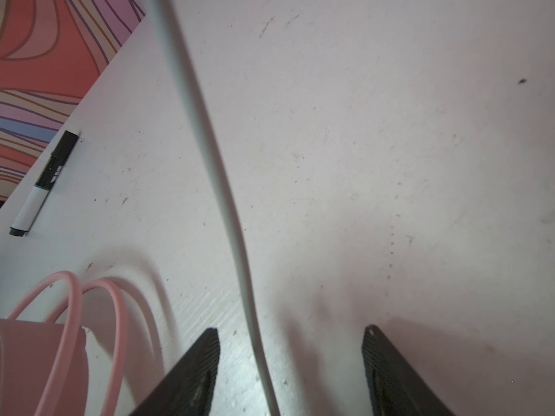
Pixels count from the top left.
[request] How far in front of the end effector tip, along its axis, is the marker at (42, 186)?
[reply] 238 mm.
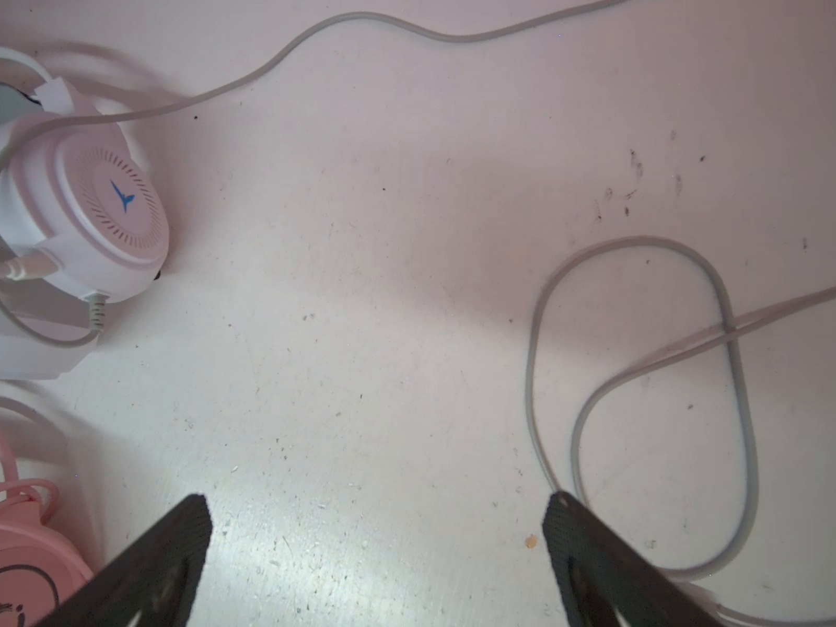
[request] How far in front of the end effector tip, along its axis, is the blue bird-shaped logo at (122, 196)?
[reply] 156 mm.
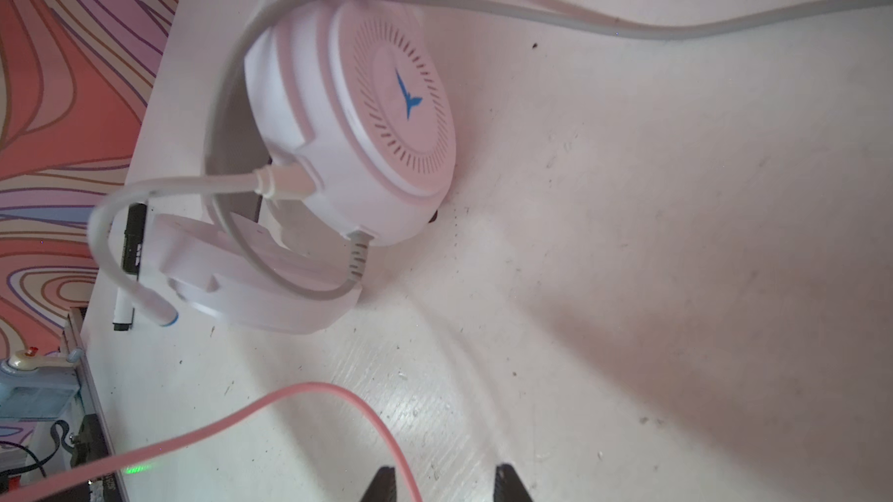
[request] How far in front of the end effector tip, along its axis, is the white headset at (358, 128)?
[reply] 64 mm.
